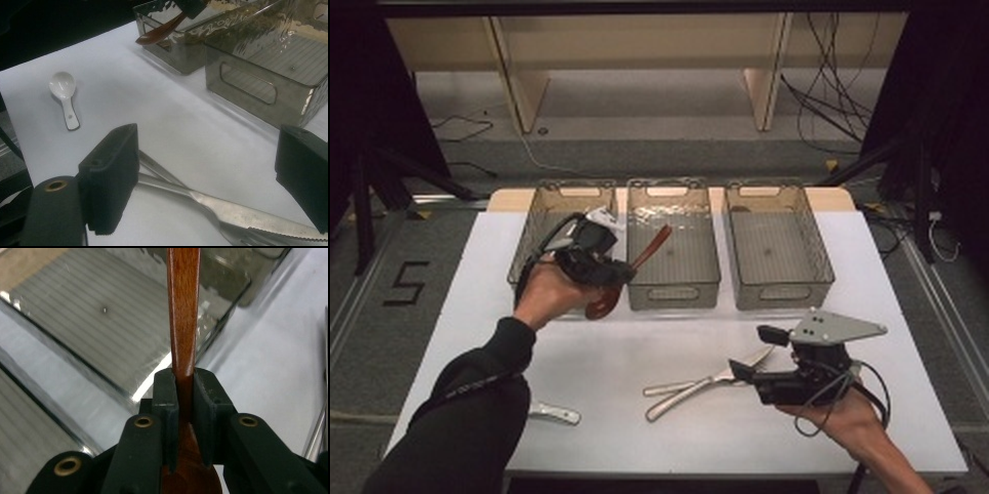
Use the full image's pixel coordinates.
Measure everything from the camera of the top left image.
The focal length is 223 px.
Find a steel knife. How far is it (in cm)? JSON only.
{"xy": [246, 215], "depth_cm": 19.5}
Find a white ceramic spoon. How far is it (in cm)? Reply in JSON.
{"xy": [63, 94], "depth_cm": 36.6}
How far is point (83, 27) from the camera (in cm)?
104.6
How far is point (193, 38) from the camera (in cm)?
33.7
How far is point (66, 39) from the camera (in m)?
1.032
